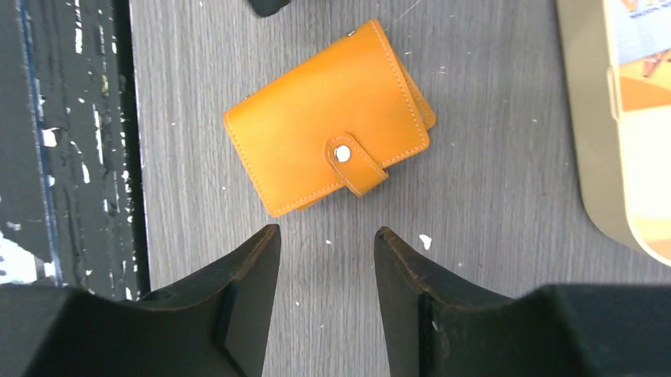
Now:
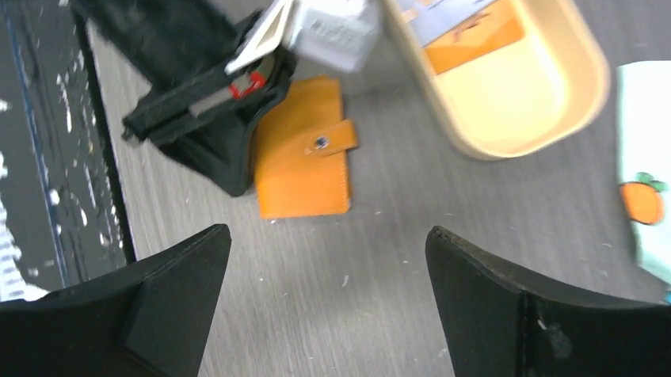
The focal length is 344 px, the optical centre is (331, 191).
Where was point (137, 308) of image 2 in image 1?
on the gripper
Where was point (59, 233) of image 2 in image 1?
[50, 185]
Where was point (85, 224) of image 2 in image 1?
[86, 182]
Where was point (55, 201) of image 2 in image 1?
[50, 144]
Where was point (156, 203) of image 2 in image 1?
[183, 180]
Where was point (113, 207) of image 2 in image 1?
[126, 171]
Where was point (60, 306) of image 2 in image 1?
on the gripper
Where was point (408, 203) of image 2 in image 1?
[500, 263]
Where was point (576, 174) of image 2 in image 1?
out of view
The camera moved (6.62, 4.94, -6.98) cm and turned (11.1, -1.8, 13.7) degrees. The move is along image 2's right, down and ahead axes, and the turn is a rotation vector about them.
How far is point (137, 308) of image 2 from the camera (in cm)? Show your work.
Match in image 1: it moves with the camera, so can't triangulate
Depth by eye ≈ 8.0 cm
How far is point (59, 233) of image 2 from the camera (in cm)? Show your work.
Match in image 1: (50, 185)
Lens distortion: small
Without the rotation = (50, 185) rotated by (-11.1, 1.8, -13.7) degrees = (73, 318)
Disparity in y = 318 - 233 = 85 px
Pixels from centre = 318 - 191 = 127 px
Depth = (focal length * move down - pixels from centre * move ahead) / disparity = (344 * 4.94 - 127 * (-6.98)) / 85 = (1699.36 - (-886.46)) / 85 = 2585.82 / 85 = 30.4 cm
